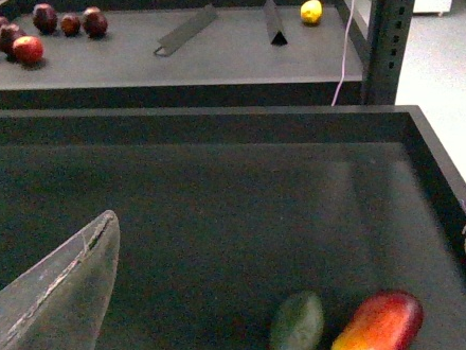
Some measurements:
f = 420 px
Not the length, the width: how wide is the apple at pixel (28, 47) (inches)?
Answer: Approximately 2.9 in
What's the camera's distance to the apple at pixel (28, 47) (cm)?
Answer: Approximately 113.2 cm
